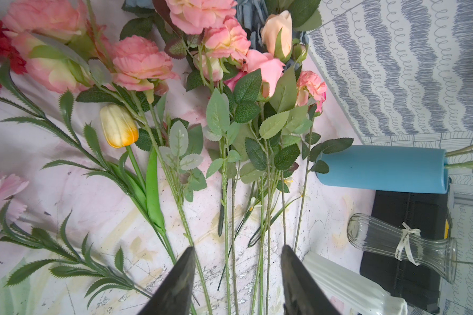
> gap between jaw tips and the pale pink carnation located at [195, 15]? No need to be exact.
About 0.19 meters.
> my fingertips and the yellow tulip located at [118, 123], less than 0.09 meters apart? True or false?
False.
> Fingertips to the blue vase located at [397, 169], what's the distance? No need to be exact.
About 0.37 meters.
> The gripper must shift which way to line up with the white ribbed vase located at [342, 283], left or right?
Right.
> Compute the depth of the white ribbed vase located at [342, 283] in camera coordinates. No need to be exact.
About 0.36 meters.
